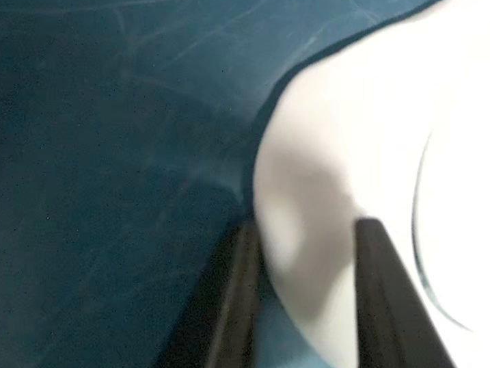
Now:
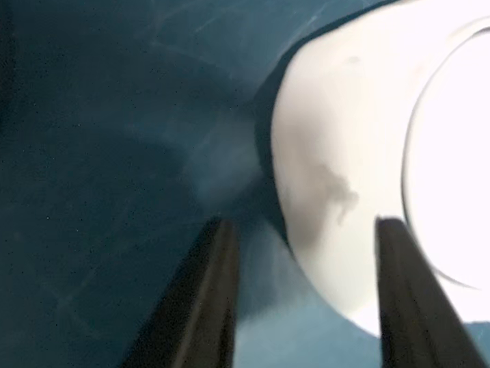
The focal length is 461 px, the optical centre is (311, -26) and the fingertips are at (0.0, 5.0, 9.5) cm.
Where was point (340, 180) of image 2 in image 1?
[339, 228]
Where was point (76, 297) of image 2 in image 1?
[40, 366]
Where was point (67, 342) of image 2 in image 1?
out of view
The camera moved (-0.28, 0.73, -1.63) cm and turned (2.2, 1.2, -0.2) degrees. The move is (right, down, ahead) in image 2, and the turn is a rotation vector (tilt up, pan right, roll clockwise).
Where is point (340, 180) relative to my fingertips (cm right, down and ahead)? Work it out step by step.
Match in image 1: (339, 228)
Lens distortion: small
With the camera's turn undone = (339, 228) rotated by (-2.2, -1.2, 0.2) degrees = (329, 251)
Parallax in y = 251 − 180 = 71 px
Pixels from centre = 251 − (-26) = 277 px
Depth = (focal length × move down − pixels from centre × move ahead) / parallax = (461 × 0.73 − 277 × (-1.63)) / 71 = (336.53 − (-451.51)) / 71 = 788.04 / 71 = 11.1 cm
Right of the camera ≈ 0.7 cm
Down from the camera ≈ 4.6 cm
From the fingertips = (right, down, depth) − fingertips = (0.7, 4.6, 11.1) − (0.0, 5.0, 9.5) = (0.7, -0.4, 1.6) cm
Between the fingers? no
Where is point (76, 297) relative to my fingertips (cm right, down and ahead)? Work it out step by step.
Match in image 1: (40, 366)
Lens distortion: small
With the camera's turn undone = (40, 366) rotated by (-2.2, -1.2, 0.2) degrees = (16, 402)
Parallax in y = 402 − 297 = 105 px
Pixels from centre = 402 − (-26) = 428 px
Depth = (focal length × move down − pixels from centre × move ahead) / parallax = (461 × 0.73 − 428 × (-1.63)) / 105 = (336.53 − (-697.64)) / 105 = 1034.17 / 105 = 9.8 cm
Right of the camera ≈ -4.9 cm
Down from the camera ≈ 6.4 cm
From the fingertips = (right, down, depth) − fingertips = (-4.9, 6.4, 9.8) − (0.0, 5.0, 9.5) = (-4.9, 1.4, 0.3) cm
Between the fingers? no
